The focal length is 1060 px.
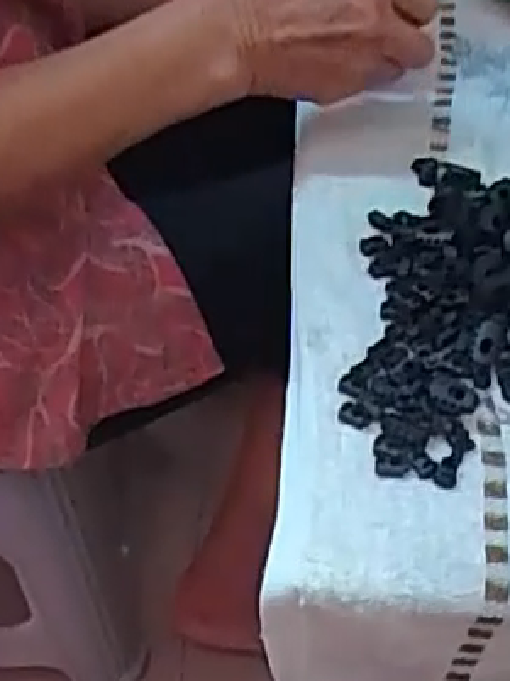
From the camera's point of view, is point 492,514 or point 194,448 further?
point 194,448

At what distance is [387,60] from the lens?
1.896 ft

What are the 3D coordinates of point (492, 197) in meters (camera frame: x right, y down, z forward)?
(0.125, -0.075, 0.563)

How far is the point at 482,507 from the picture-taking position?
45.7 cm

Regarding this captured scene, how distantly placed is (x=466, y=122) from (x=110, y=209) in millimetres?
221

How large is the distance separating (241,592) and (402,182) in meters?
0.41

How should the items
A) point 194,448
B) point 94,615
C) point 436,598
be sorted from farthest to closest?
1. point 194,448
2. point 94,615
3. point 436,598

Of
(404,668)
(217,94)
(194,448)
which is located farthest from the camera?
(194,448)

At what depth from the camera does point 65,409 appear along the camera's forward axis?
2.103 ft

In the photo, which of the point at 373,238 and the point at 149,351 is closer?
the point at 373,238

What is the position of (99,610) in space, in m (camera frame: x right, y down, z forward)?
(-0.124, 0.215, 0.834)

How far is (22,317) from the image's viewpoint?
62.2 centimetres

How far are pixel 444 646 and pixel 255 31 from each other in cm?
32.1

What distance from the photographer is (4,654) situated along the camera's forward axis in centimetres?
84.1

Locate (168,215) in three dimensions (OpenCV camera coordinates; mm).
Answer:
(-56, -80, 718)

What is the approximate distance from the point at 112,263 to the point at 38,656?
366mm

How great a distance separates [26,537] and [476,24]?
466 millimetres

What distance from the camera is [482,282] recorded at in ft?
1.75

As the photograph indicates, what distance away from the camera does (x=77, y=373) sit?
2.077 ft

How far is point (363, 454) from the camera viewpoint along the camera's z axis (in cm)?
47.6

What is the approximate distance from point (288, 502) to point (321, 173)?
0.726 ft

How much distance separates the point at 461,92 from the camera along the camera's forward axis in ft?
2.19

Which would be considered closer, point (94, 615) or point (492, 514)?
point (492, 514)
